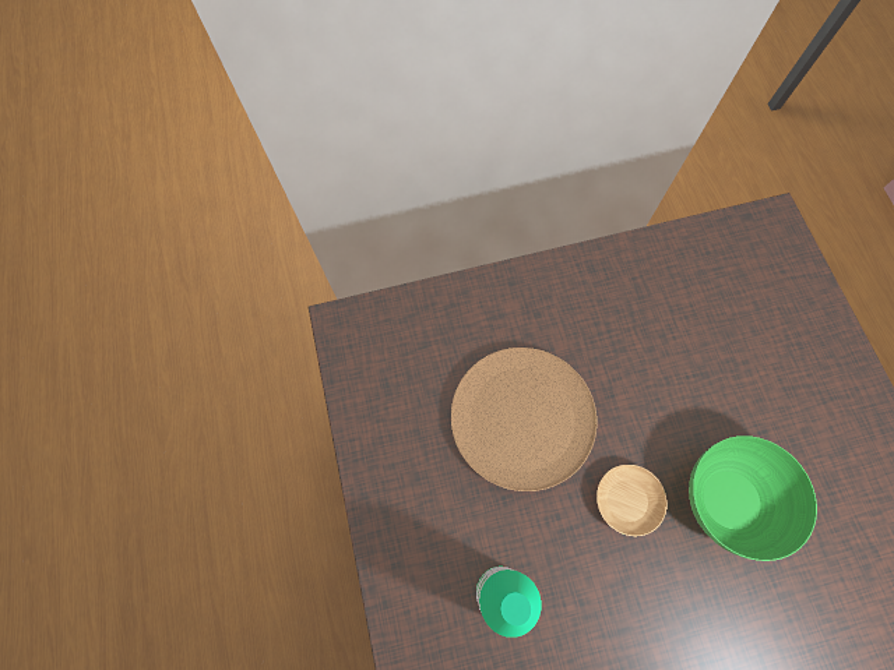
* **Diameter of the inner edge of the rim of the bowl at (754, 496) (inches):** 6.0
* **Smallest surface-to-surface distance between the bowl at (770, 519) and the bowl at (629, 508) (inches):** 1.2
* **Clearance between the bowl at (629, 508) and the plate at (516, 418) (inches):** 1.2
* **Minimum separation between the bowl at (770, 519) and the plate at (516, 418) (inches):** 5.1
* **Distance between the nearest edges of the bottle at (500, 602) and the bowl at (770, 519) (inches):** 9.2
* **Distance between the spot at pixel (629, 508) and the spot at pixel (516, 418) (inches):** 7.8
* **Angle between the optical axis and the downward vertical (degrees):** 20
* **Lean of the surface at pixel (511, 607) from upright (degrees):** 90
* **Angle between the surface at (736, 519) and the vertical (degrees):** 90
